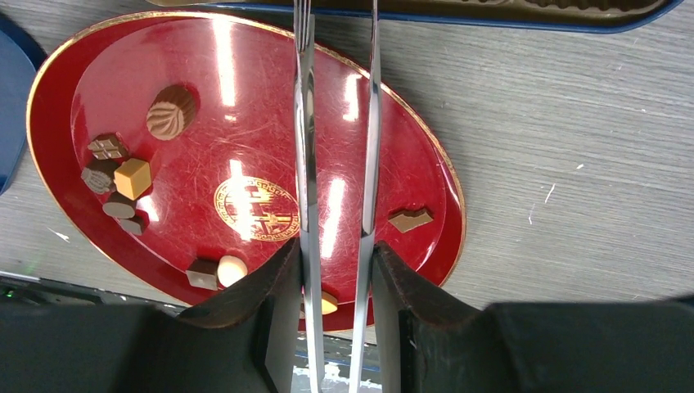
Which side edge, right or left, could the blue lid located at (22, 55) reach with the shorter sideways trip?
left
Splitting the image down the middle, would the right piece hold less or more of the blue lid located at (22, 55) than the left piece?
less
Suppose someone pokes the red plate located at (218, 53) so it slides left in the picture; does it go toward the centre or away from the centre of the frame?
away from the centre
